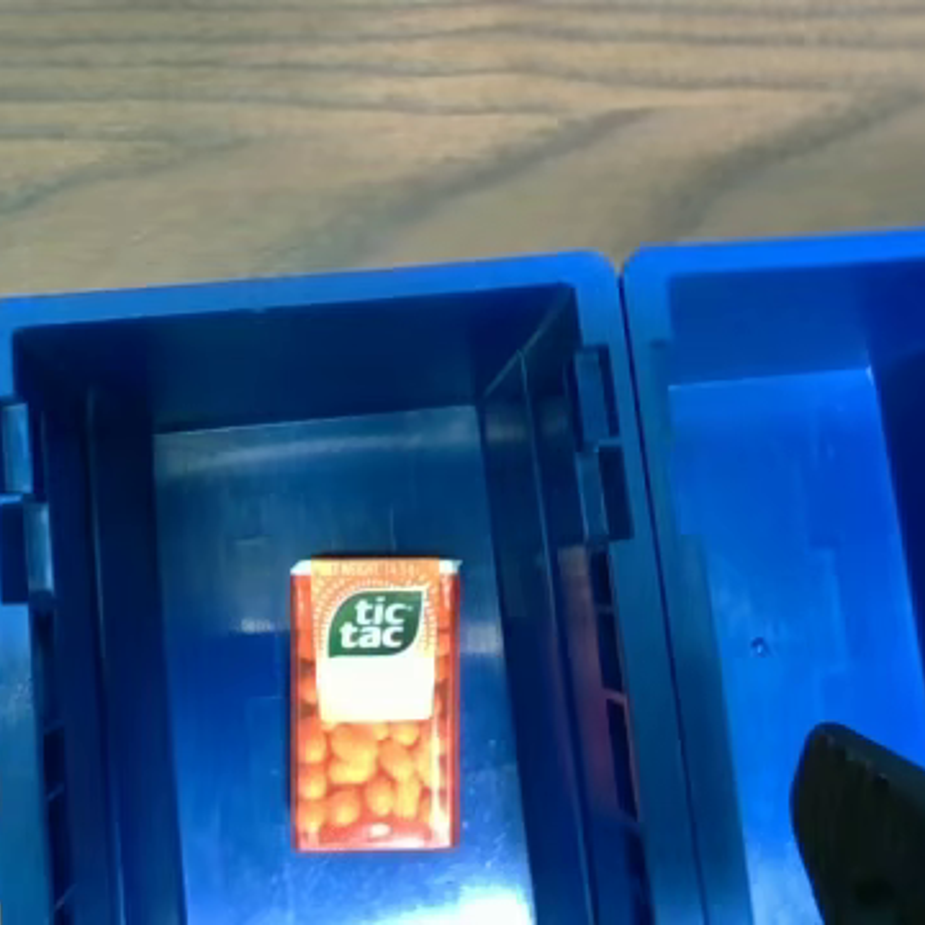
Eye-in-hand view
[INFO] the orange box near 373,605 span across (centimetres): 3.1
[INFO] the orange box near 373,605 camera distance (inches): 6.2
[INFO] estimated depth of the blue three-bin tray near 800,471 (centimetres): 20.8
